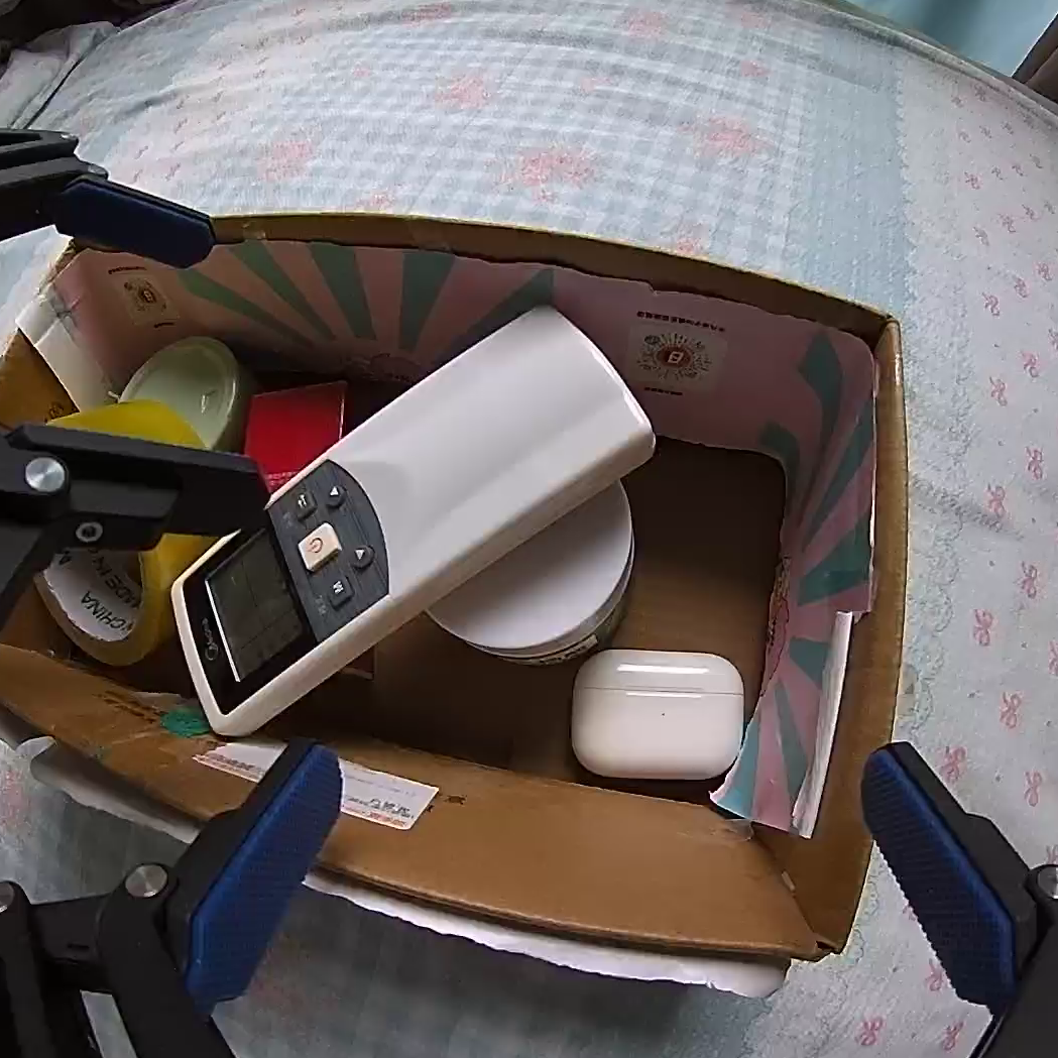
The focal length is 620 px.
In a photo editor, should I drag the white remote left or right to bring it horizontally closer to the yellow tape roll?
left

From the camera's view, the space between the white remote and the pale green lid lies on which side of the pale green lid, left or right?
right

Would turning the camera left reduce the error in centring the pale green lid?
yes

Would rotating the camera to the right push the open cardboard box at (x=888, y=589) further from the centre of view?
no

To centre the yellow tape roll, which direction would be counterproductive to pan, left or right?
right

